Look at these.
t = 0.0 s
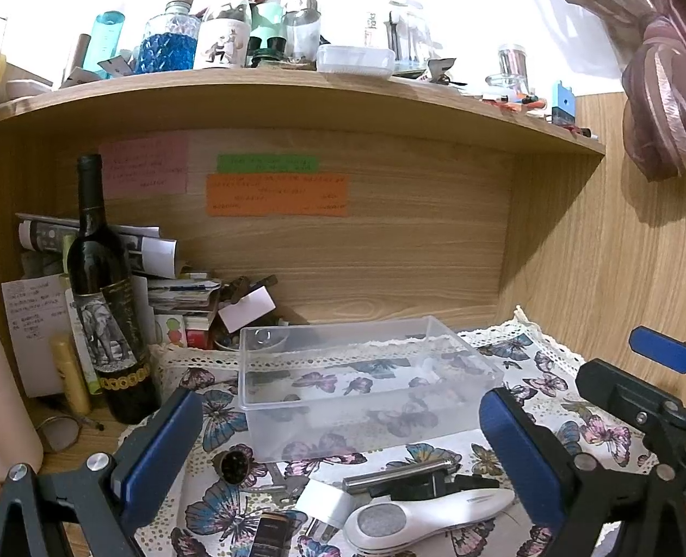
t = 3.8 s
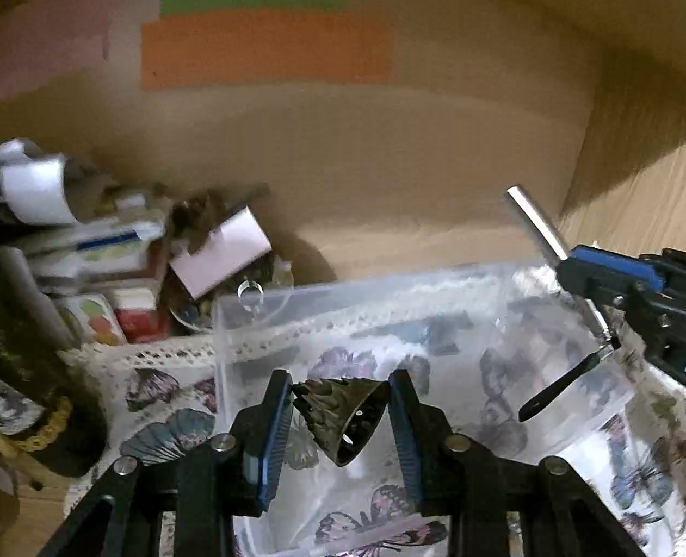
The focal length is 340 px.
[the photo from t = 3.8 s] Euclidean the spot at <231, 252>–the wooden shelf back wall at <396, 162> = 18.3 centimeters
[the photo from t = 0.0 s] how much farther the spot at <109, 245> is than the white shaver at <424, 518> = 8.4 centimeters
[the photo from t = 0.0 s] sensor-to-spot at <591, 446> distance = 26.3 centimeters
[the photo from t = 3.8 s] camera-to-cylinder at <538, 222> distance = 15.7 centimeters
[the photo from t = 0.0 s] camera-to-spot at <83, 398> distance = 29.2 centimeters
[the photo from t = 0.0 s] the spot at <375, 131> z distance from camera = 45.5 centimeters
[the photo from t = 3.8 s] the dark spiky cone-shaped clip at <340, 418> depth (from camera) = 10.1 centimeters
